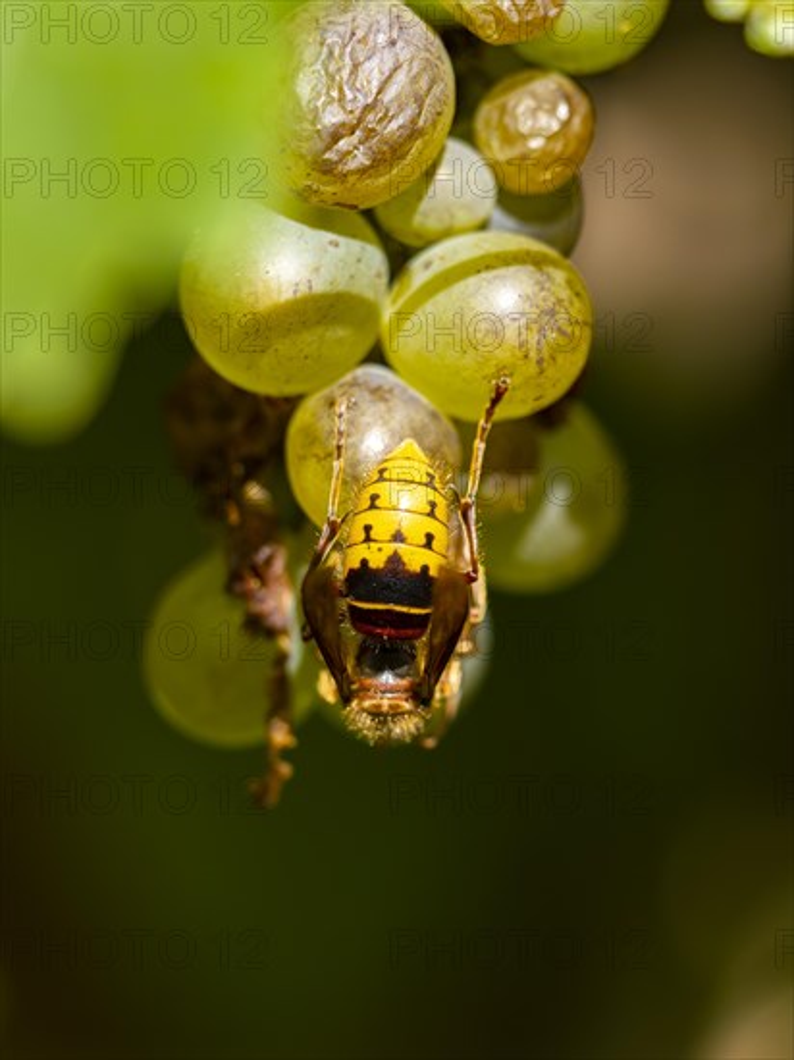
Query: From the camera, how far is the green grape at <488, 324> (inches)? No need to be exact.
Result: Around 6 inches
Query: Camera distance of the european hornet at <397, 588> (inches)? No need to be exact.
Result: Around 7 inches
